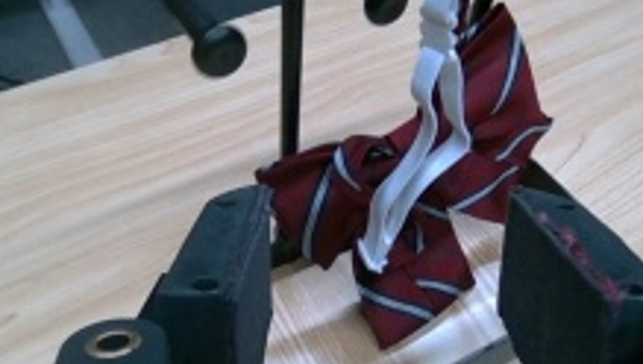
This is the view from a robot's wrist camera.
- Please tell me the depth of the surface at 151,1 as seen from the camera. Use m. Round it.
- Maybe 1.67 meters.
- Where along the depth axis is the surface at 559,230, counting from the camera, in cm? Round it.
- The camera is 9 centimeters from the surface at 559,230.
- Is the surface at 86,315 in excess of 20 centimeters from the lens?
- yes
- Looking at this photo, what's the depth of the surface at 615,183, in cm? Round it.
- It's roughly 39 centimeters from the lens.
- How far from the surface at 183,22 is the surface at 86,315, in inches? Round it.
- Just about 8 inches.
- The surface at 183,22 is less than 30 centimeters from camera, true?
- yes
